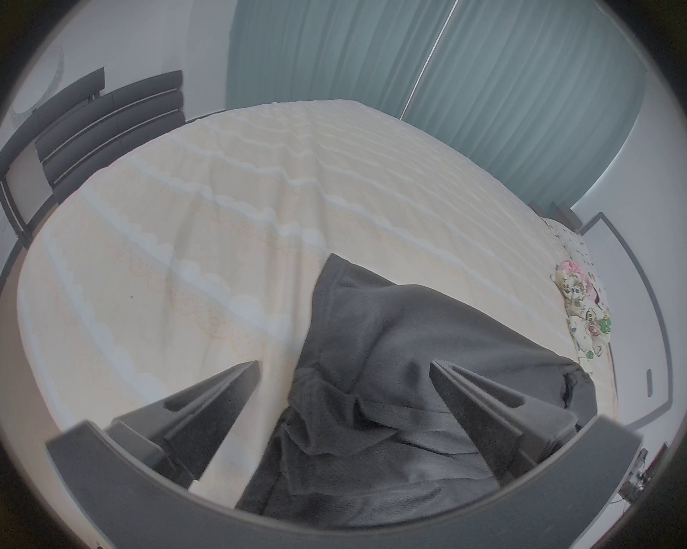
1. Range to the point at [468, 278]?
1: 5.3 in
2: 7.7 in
2
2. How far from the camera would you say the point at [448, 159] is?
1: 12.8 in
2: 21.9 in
2
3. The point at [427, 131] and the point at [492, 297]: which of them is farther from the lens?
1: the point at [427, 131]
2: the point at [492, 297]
1
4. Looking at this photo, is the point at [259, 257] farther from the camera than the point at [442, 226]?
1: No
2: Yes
1
